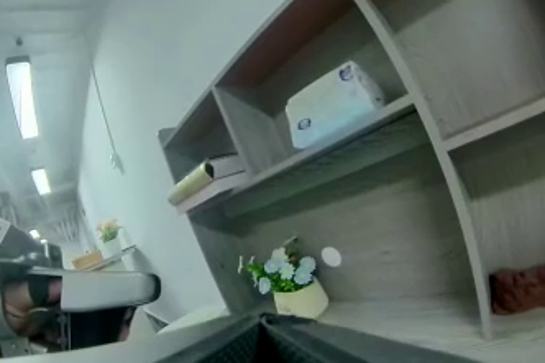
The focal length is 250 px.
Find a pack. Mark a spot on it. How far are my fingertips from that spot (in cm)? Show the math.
Where the fingertips would meet: at (244, 306), depth ≈ 10.7 cm
Pack: at (337, 102), depth ≈ 33.9 cm
Ahead = object depth - fingertip depth = 33.9 - 10.7 = 23.2 cm
Right of the fingertips ≈ 11.9 cm
Down from the fingertips ≈ -18.0 cm
Total distance = √(ahead² + right² + down²) = √(23.2² + 11.9² + (-18.0)²) = 31.7 cm
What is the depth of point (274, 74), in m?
0.524
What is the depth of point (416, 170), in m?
0.378
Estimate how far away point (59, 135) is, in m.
2.625
